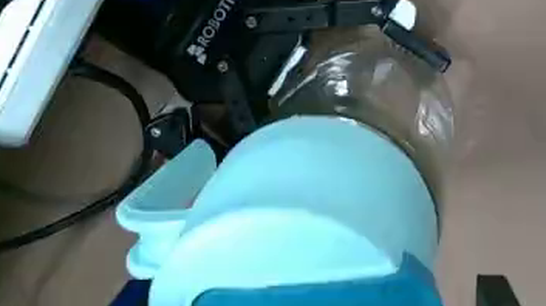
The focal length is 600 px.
The gripper, to aim squarely at the light-blue lid @ (x=299, y=269), must move in the image up.
